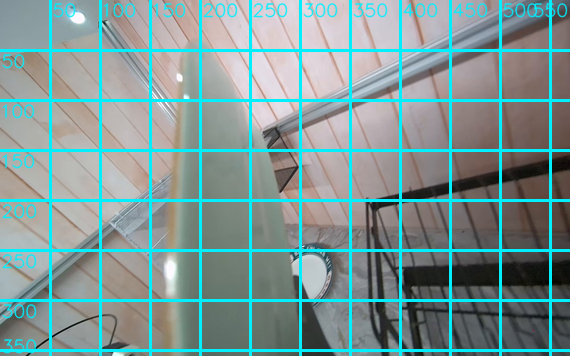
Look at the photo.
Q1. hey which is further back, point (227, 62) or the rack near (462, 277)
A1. Point (227, 62).

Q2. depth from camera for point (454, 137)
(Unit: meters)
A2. 0.375 meters.

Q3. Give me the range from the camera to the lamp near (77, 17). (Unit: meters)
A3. 0.586 meters.

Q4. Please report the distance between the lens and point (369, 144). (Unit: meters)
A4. 0.473 meters.

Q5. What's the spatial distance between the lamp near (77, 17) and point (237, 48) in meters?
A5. 0.507 meters.

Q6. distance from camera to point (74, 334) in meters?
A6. 0.563 meters.

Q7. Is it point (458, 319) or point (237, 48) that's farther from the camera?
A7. Point (237, 48).

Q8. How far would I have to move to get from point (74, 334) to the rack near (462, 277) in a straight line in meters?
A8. 0.942 meters.

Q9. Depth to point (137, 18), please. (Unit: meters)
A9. 0.644 meters.

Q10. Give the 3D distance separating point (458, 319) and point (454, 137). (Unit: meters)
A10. 0.299 meters.

